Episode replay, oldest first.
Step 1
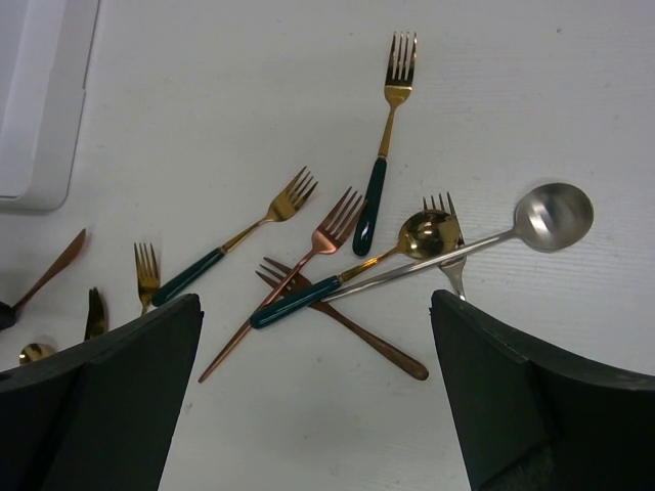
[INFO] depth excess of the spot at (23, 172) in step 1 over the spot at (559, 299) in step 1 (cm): 14
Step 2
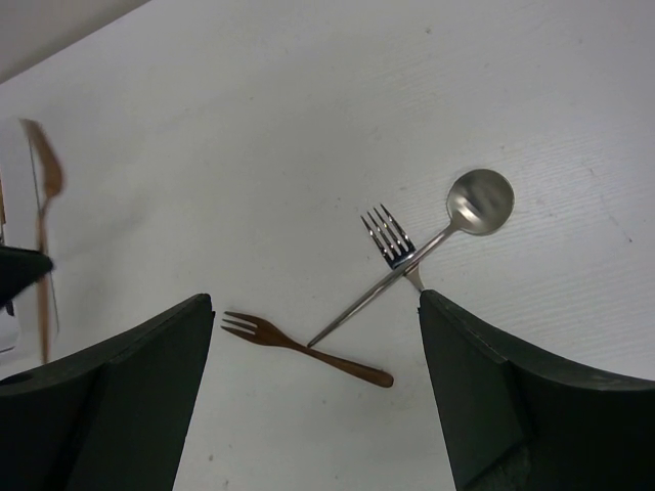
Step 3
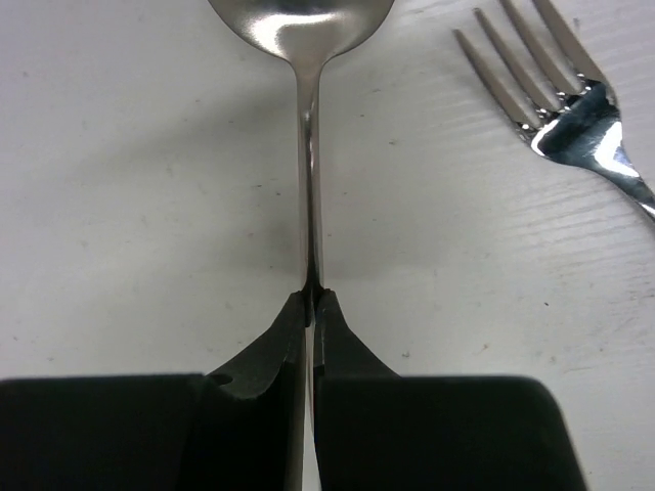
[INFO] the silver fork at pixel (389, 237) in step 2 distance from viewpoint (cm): 34
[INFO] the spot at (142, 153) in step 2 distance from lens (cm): 43
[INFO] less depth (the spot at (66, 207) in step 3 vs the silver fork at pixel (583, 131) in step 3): silver fork at pixel (583, 131) in step 3
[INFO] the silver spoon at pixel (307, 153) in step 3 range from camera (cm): 14
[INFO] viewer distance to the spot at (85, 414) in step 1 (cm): 8
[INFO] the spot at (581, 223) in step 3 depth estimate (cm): 14
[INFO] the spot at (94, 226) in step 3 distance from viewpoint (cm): 17
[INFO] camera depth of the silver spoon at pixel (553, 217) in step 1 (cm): 29
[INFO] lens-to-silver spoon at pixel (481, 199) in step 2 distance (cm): 30
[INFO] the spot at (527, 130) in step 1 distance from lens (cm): 32
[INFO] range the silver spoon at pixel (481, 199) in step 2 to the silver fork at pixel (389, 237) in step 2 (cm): 8
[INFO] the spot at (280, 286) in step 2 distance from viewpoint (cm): 37
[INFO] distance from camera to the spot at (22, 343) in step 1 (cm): 41
